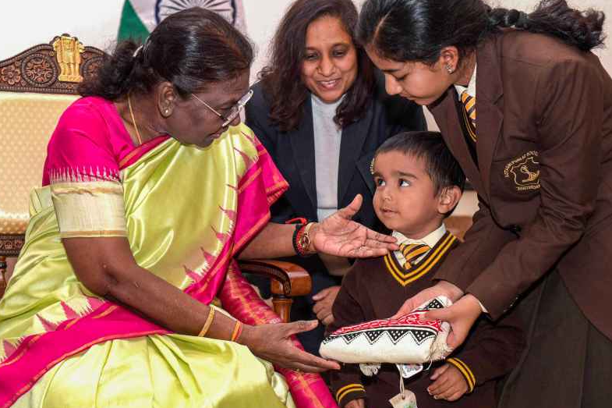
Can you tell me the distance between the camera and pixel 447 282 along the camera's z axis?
232 centimetres

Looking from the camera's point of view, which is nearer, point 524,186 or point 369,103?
point 524,186

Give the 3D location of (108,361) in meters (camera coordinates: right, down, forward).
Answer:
(-0.47, 0.37, 2.11)

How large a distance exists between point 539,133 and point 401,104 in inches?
43.8

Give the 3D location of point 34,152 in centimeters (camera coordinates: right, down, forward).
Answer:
(-92, -17, 301)

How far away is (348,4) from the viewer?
3.13m

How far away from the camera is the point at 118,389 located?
2.04 meters

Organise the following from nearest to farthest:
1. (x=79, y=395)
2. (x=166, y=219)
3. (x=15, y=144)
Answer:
(x=79, y=395) → (x=166, y=219) → (x=15, y=144)

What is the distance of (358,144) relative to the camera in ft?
10.3

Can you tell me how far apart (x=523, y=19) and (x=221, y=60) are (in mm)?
743

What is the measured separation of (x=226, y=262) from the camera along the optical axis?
8.13 ft

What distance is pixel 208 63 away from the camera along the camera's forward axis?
2.21 metres

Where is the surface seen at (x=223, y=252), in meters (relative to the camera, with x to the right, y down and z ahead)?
(-0.23, 0.13, 2.46)

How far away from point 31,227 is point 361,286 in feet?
3.04

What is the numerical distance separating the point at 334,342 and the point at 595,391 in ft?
2.23

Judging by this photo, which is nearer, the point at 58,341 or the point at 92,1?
the point at 58,341

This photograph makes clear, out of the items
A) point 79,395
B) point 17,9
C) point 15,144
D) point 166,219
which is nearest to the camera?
point 79,395

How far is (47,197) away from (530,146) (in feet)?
4.21

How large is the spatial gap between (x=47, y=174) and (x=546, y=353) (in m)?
1.41

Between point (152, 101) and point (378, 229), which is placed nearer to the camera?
point (152, 101)

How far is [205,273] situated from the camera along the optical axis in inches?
94.9

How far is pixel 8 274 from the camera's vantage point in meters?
3.46

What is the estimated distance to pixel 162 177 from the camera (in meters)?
2.42
